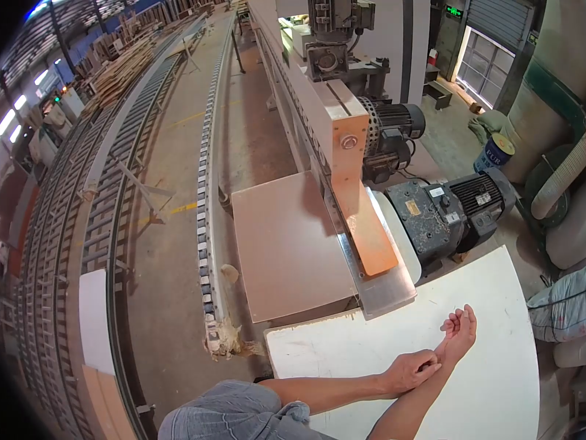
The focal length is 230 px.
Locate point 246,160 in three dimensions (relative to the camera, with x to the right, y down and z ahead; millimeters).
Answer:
(-450, -557, 2077)

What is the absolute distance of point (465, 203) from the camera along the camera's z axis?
0.600 m

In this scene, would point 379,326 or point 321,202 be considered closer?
point 379,326

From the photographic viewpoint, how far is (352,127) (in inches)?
16.83

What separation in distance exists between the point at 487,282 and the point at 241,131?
2.506 meters

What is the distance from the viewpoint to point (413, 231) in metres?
0.563

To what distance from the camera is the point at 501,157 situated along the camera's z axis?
47.96 inches

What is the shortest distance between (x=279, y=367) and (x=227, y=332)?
0.158 metres

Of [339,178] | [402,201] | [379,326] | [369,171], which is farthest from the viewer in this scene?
[369,171]

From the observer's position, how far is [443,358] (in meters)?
0.344

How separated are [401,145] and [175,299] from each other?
1.667m

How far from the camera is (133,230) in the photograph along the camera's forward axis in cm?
195.4

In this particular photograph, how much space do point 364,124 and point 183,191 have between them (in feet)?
7.363

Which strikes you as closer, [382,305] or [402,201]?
[382,305]

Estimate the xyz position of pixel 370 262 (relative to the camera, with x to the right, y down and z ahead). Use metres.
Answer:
(0.174, 0.097, 0.487)

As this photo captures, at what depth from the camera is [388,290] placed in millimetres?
480

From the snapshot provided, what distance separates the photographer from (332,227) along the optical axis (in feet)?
1.904

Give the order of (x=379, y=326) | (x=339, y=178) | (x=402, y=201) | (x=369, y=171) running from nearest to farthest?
(x=379, y=326), (x=339, y=178), (x=402, y=201), (x=369, y=171)

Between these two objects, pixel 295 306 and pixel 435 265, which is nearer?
pixel 295 306

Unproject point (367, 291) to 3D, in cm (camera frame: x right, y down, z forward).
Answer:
(16.8, 16.6, 48.4)

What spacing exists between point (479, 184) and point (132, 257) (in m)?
2.625

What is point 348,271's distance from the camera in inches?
20.31

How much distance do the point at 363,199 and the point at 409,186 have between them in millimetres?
203
